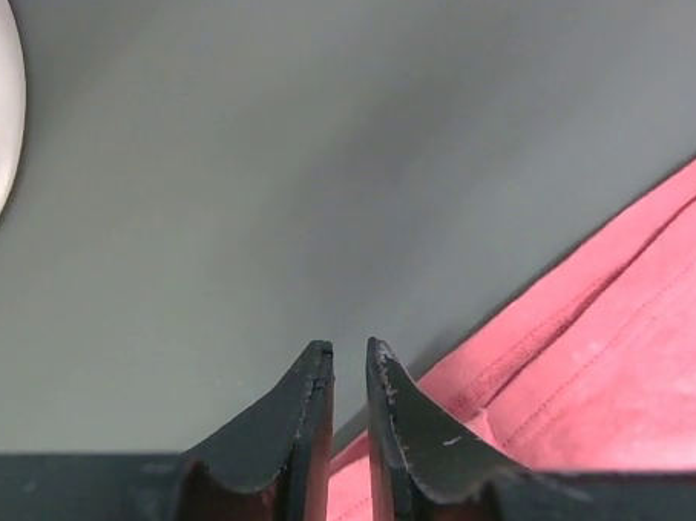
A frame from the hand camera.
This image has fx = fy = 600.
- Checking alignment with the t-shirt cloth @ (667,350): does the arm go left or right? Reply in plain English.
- Aligning the TCP with the t-shirt cloth @ (667,350) requires a shift to the right.
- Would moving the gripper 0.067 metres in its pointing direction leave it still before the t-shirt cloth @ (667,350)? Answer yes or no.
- no
